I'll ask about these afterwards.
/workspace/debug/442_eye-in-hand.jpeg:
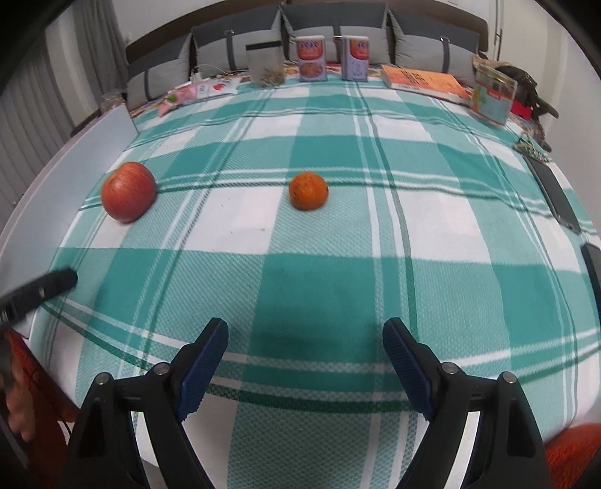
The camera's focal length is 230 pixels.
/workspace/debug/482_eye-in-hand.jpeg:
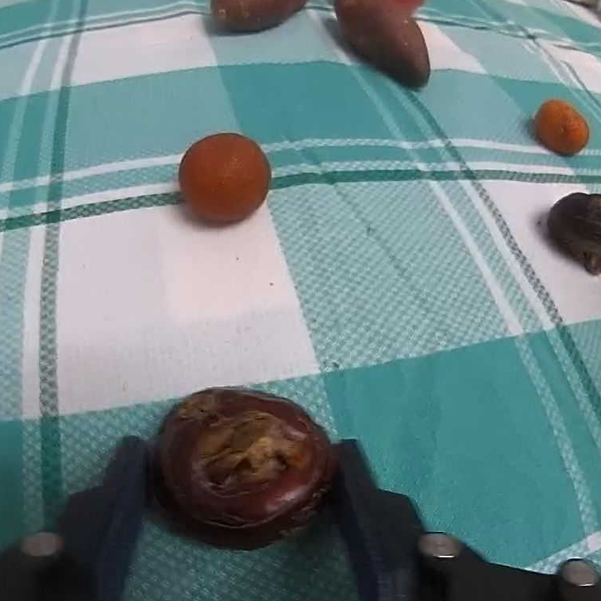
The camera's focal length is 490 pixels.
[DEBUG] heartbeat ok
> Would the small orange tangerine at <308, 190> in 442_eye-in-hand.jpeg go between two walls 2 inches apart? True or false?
true
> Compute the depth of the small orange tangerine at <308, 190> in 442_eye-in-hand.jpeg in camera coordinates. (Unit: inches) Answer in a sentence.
It's 6.7 inches away.
